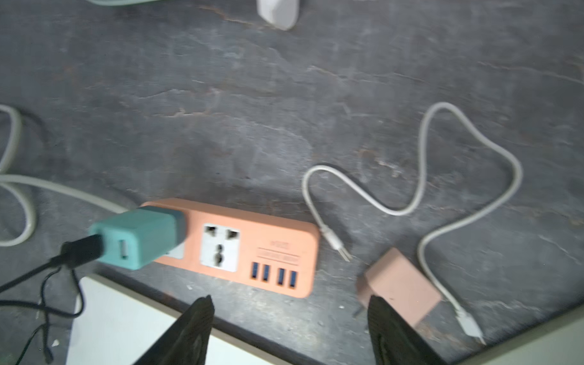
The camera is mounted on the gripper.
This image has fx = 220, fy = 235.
Input: distance camera point (232, 360)
Output: 19.3 cm.
Input: camera to point (392, 210) distance pls
Output: 17.4 cm.
Input: Let me check the distance from point (429, 263) to point (485, 60).
Output: 15.1 cm.
Input: point (153, 82) further from lens than point (429, 263)
True or false?
Output: True.
Input: what depth is point (358, 231) at
Output: 18.3 cm.
